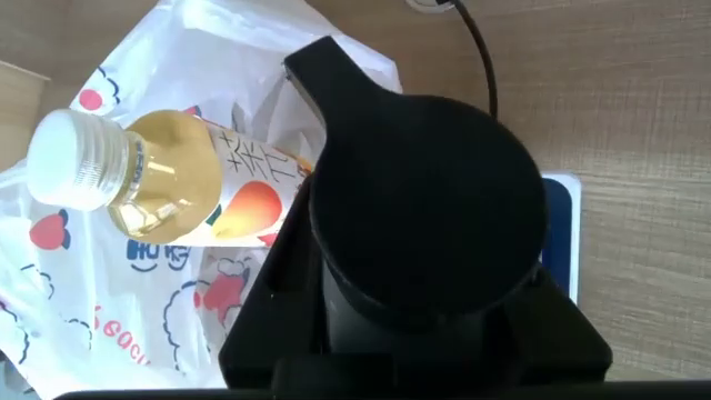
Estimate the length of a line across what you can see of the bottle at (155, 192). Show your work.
Physical size ~ 6.6 cm
Opposite edges: (138, 240), (186, 114)
Size in pixels = sqrt((186 - 138)**2 + (240 - 114)**2) = 135 px
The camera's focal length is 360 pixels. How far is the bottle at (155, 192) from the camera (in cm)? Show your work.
Depth = focal length * physical size / size in pixels = 360 * 6.6 / 135 = 17.6 cm
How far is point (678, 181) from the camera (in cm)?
18.9
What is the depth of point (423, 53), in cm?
26.4
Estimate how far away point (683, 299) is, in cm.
18.1
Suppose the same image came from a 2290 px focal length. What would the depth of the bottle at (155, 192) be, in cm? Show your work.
Depth = focal length * physical size / size in pixels = 2290 * 6.6 / 135 = 112.0 cm
